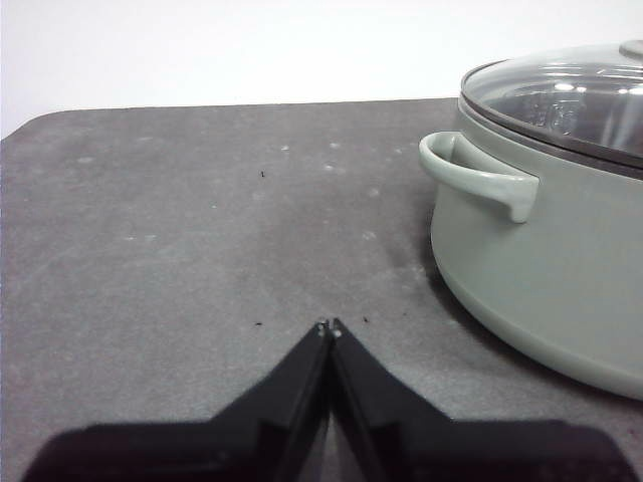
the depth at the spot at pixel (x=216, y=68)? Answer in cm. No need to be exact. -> Around 71 cm.
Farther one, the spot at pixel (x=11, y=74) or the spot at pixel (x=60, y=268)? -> The spot at pixel (x=11, y=74) is further.
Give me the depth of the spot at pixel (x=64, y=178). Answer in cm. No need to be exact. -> 50 cm, roughly.
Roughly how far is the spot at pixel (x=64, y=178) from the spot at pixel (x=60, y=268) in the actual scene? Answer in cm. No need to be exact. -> ~19 cm
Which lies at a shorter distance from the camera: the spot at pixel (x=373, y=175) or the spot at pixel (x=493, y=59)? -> The spot at pixel (x=373, y=175), by the look of it.
